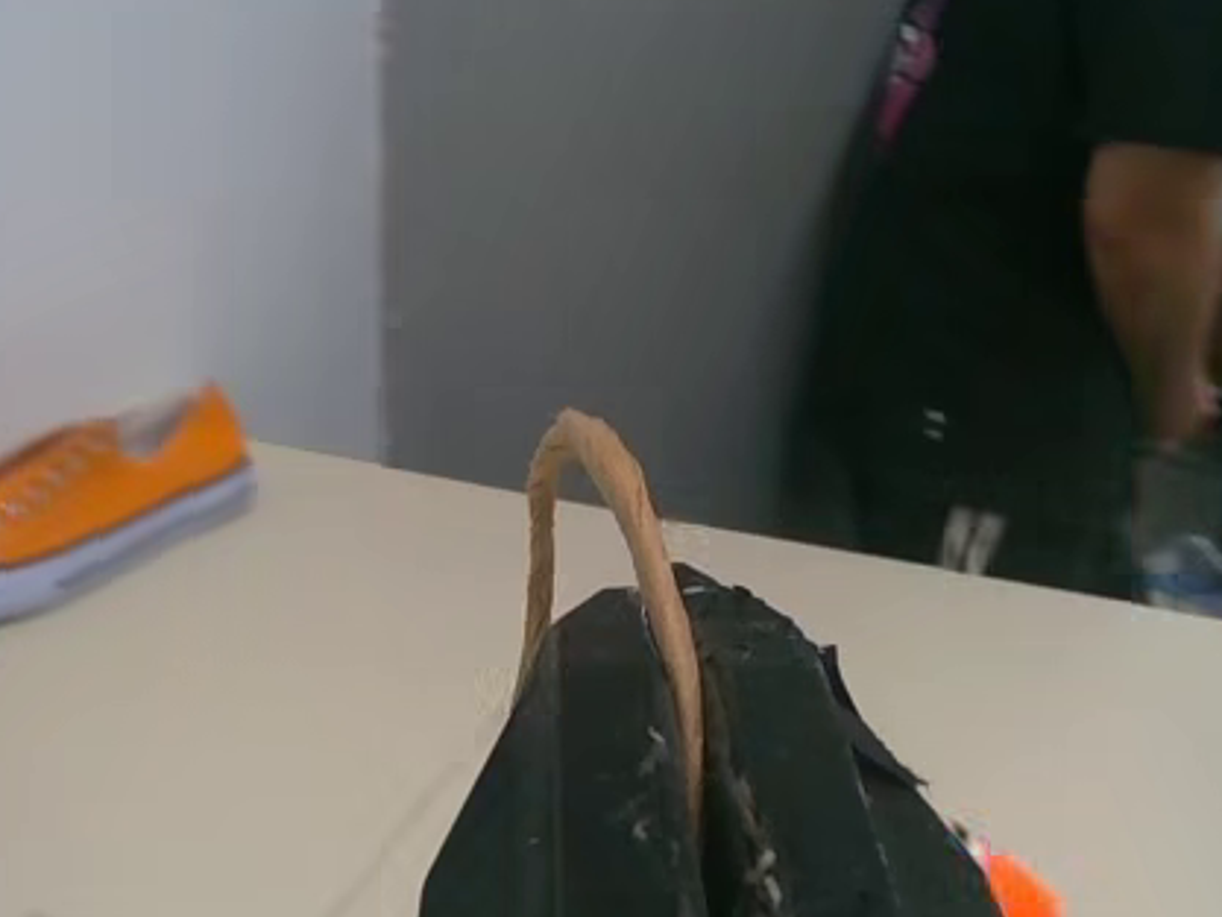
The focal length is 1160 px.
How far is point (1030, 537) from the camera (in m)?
0.915
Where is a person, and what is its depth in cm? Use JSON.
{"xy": [1094, 174], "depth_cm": 80.3}
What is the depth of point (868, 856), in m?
0.062
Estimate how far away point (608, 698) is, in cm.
7.2
